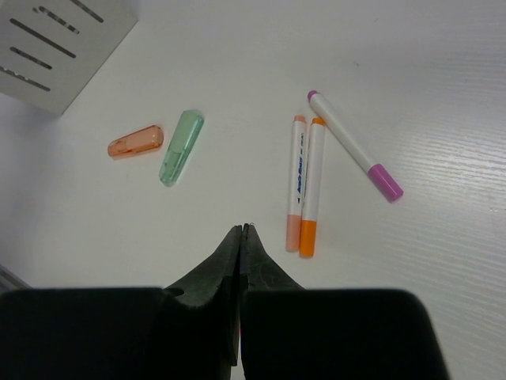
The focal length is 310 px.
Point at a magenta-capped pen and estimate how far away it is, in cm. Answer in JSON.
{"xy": [375, 170], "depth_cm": 24.7}
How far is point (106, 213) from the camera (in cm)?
39.0
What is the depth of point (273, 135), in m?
0.303
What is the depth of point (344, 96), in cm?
27.8
